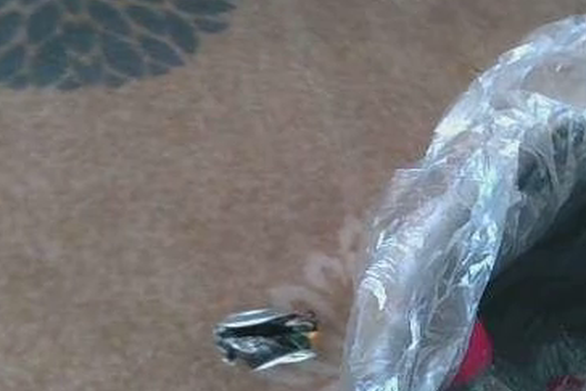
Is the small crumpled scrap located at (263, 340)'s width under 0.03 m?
no
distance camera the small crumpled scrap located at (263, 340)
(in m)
0.466 m
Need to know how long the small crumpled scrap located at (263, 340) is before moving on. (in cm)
7.2 cm
